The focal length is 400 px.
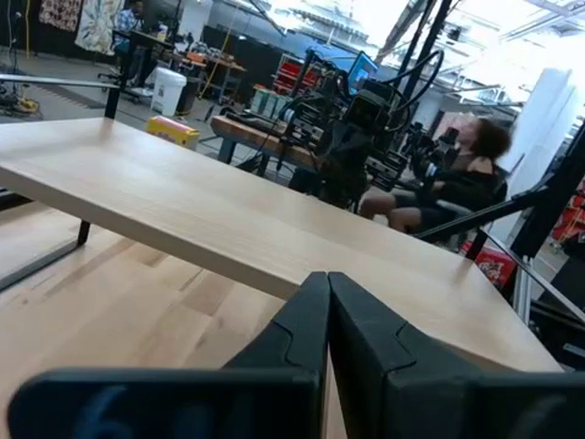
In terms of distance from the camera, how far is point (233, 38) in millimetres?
4358

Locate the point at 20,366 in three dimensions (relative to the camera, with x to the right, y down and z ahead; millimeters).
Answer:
(-196, 106, 281)

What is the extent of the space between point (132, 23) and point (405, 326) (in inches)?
209.90

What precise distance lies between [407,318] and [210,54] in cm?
469.5

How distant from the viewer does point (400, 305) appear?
24.2 cm

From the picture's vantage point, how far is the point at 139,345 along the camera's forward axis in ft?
1.119

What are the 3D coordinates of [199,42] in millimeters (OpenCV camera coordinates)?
(-1035, -1966, 4385)

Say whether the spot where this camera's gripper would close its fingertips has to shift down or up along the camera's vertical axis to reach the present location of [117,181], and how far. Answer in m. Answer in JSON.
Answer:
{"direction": "up", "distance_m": 0.045}

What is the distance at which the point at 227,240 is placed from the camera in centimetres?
23.9

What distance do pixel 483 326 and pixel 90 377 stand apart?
0.882ft

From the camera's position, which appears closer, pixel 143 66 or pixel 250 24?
pixel 250 24

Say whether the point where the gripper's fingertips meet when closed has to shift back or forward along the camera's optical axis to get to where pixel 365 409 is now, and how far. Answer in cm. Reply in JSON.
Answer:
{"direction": "back", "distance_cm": 3.9}

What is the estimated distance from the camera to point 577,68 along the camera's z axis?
3.959 metres

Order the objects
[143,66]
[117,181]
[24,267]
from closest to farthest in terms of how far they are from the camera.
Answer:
[117,181] → [24,267] → [143,66]

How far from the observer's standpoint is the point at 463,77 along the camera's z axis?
413.5 centimetres

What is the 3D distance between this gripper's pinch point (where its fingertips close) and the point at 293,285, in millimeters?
115

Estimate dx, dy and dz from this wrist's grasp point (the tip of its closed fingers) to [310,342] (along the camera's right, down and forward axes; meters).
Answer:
(-0.008, 0.000, -0.043)

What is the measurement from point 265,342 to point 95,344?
314 mm

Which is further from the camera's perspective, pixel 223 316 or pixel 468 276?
pixel 223 316

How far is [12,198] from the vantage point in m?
0.474

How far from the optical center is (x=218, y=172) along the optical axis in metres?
0.367

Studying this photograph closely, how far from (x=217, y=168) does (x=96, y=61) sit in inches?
236.29

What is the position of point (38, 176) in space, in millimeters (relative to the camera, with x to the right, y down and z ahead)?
(-147, -25, 228)

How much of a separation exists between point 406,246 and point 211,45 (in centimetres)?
458.9

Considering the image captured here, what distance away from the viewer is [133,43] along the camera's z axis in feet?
14.854

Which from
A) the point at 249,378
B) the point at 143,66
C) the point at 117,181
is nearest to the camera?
the point at 249,378
